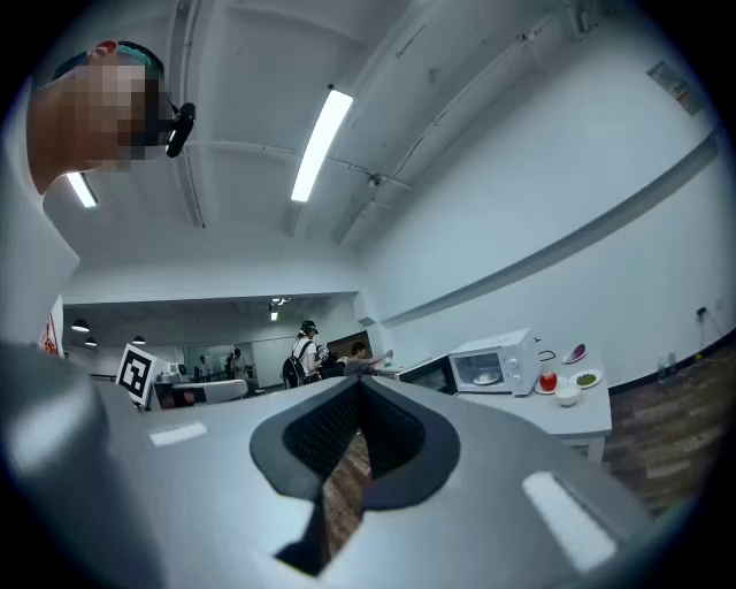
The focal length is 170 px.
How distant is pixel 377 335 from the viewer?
9.784ft

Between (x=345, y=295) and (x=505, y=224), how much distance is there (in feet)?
8.545

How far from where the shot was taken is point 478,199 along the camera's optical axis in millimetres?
1495

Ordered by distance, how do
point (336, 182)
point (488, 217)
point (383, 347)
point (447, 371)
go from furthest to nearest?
point (383, 347) → point (336, 182) → point (488, 217) → point (447, 371)

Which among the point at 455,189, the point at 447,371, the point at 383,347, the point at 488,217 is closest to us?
the point at 447,371

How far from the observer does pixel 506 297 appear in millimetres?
1480

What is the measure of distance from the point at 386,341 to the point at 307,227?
2435 millimetres

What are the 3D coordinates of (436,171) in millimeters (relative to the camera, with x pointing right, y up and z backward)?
(869, 1509, -1862)

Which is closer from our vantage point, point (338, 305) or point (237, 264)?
point (237, 264)

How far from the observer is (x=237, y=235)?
2286 mm

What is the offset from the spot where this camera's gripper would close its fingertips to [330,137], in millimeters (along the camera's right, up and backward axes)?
(-307, 1362, -1071)

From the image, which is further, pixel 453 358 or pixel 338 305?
pixel 338 305

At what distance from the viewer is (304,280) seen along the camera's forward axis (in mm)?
2672

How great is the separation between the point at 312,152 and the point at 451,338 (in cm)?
251.7

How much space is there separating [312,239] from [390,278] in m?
1.577

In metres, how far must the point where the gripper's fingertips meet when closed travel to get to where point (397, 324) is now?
2.860

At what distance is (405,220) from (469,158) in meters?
1.167

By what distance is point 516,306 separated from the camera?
139.1cm

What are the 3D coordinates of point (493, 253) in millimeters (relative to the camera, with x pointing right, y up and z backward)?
(1220, 366, -1448)

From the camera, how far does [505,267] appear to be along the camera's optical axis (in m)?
1.365

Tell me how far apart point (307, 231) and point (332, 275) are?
37.19 inches

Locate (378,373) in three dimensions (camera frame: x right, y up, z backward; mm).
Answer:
(164, -1185, -2378)

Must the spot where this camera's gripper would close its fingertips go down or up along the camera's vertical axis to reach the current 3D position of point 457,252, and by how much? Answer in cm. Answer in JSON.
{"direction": "up", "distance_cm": 48.6}

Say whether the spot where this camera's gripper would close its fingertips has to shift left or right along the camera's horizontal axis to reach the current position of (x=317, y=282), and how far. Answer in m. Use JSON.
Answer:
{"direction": "left", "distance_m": 0.806}

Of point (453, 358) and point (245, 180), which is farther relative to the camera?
point (245, 180)

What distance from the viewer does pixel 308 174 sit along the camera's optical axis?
1474 millimetres

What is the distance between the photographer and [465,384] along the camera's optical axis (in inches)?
33.43
